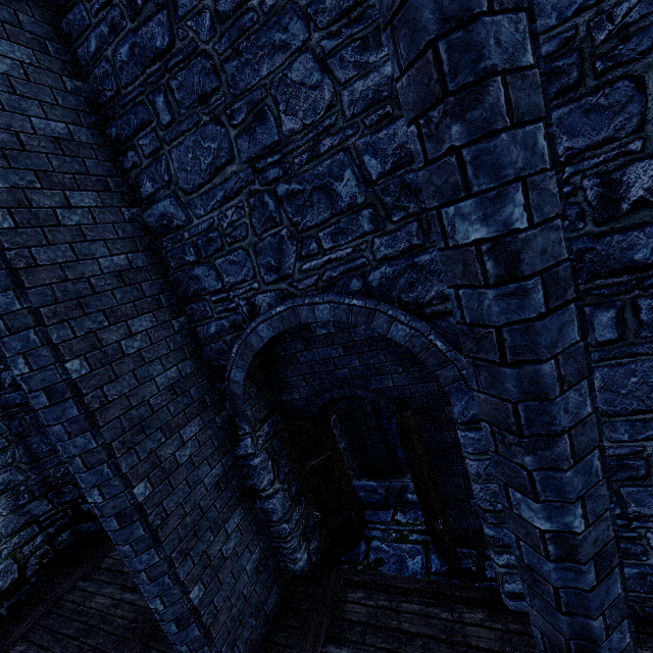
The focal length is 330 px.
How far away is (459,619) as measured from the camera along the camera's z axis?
4.11 m

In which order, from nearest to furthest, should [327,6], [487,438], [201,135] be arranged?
[487,438] < [327,6] < [201,135]

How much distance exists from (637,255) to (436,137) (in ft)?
7.80

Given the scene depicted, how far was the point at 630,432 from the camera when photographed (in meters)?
3.01

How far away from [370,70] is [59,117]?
3.42 metres

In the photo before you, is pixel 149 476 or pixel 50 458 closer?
pixel 149 476

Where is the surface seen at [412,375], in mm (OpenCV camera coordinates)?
(1148, 659, 4348)

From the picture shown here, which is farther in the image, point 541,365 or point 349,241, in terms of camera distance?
point 349,241

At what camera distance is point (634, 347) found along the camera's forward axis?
9.14ft

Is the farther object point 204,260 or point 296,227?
point 204,260

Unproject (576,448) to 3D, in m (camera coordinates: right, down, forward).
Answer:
(1.17, 0.57, 1.52)

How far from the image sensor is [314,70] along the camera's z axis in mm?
2994

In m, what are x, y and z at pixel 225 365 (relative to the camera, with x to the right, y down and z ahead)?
(-1.42, 0.55, 4.60)

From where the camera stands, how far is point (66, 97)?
372 cm

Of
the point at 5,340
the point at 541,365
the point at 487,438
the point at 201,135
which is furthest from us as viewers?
the point at 201,135

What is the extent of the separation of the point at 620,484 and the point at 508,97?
12.5ft

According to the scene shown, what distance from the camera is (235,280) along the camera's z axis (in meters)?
4.07

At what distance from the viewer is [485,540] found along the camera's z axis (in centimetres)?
477

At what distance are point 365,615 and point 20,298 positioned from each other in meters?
5.61

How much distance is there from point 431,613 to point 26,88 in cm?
771

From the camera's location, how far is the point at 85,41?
3768 mm

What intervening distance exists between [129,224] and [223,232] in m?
1.26

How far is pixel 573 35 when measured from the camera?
2316 millimetres
